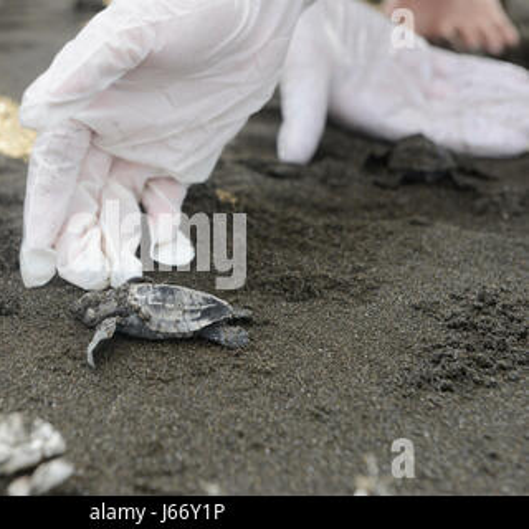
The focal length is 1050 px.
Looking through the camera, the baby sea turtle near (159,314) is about 41 cm away.
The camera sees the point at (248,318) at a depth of 42 cm.
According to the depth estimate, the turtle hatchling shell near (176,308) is 41 cm from the camera.
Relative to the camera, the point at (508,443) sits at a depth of 37 cm.
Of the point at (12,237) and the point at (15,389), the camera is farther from the point at (12,237).
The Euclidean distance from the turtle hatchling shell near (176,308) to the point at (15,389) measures 7 cm.
